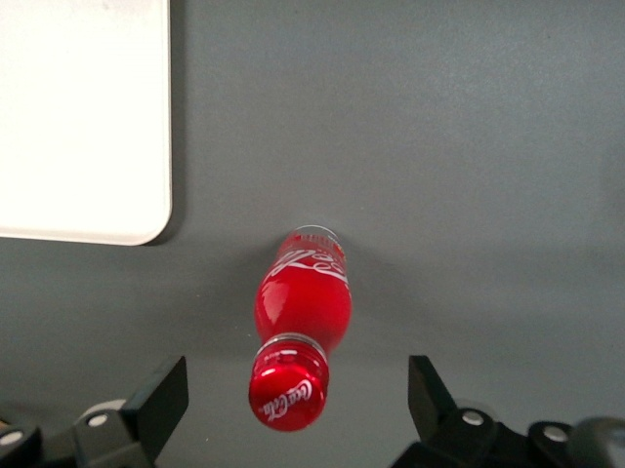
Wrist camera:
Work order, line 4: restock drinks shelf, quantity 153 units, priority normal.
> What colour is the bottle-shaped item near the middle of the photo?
It is red.
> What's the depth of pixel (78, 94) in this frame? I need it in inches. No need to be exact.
11
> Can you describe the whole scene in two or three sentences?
A shiny bottle-shaped item with Coca-Cola style lettering sits on a plain surface between two dark gripper fingers. A pale, flat object with a rounded corner is partly visible at the upper left.
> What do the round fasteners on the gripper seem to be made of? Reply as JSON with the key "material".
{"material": "metal"}
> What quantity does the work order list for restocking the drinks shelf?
The work order lists a quantity of 153 units.
